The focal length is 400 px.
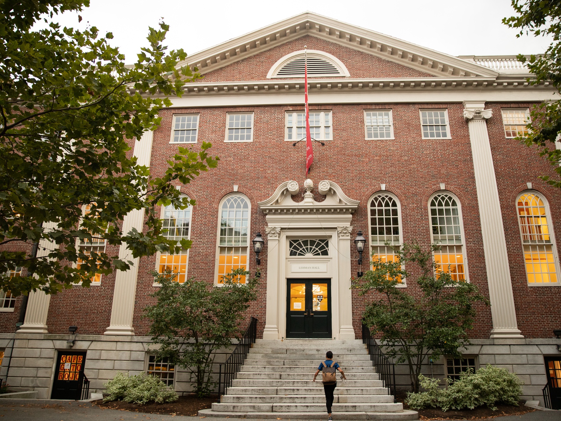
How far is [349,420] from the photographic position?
999 cm

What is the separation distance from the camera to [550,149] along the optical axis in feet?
53.6

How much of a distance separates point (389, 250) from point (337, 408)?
6754 mm

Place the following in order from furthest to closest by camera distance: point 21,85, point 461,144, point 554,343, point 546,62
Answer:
point 461,144, point 554,343, point 546,62, point 21,85

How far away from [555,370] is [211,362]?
38.9ft

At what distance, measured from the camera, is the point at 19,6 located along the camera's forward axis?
7396 mm

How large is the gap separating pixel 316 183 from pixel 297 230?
2062 mm

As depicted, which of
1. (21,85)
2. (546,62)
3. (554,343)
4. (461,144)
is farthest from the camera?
(461,144)

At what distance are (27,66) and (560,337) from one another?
17221mm

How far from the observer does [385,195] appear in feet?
52.8

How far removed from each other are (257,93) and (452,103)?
8.36 meters

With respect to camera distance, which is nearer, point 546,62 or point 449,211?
point 546,62

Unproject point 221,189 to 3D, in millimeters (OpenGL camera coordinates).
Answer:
(-2382, 850, -16540)

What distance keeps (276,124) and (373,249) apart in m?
6.62

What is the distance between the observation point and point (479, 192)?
51.6 ft

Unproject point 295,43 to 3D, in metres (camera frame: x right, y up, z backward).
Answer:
(0.70, 7.62, -18.41)

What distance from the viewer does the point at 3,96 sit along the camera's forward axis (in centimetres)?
759

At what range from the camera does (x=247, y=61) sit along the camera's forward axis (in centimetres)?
1819

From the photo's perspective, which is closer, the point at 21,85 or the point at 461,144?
the point at 21,85

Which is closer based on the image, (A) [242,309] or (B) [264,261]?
(A) [242,309]

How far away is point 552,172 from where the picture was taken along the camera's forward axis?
15.8 metres

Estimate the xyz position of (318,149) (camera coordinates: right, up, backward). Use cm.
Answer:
(159, 254, -1671)

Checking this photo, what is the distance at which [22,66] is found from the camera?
8388 mm
